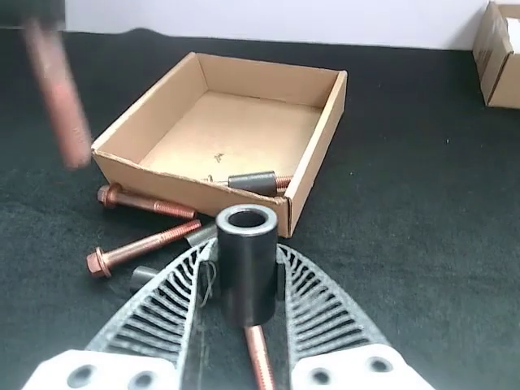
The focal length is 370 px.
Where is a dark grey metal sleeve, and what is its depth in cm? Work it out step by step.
Pixel: (261, 183)
Endpoints: (228, 184), (275, 184)
Span in pixels = 275 - 228 = 47 px
Actual span ≈ 3.8 cm
Distance = focal length · actual span / span in pixels = 370 · 3.8 / 47 = 29.9 cm
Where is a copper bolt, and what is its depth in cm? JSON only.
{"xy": [110, 195], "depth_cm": 29.9}
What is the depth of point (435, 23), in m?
0.436
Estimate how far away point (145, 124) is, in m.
0.335
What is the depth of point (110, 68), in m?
0.512
